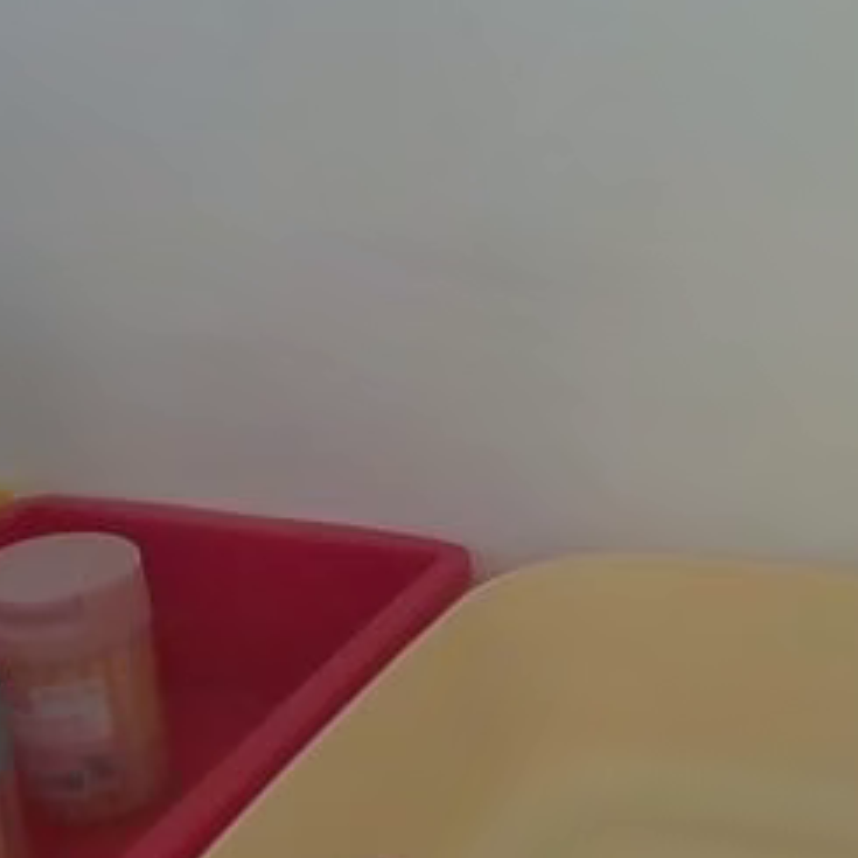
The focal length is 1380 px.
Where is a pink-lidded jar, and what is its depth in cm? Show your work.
Position in the image: (57, 600)
Edges: (46, 535), (108, 816)
Apparent size = sqrt((108 - 46)^2 + (816 - 535)^2) = 288 px
Physical size ≈ 8.7 cm
Distance from the camera = focal length * physical size / apparent size = 1380 * 8.7 / 288 = 41.7 cm
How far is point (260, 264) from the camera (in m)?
0.447
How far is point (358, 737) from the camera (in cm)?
33.7
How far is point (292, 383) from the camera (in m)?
0.462
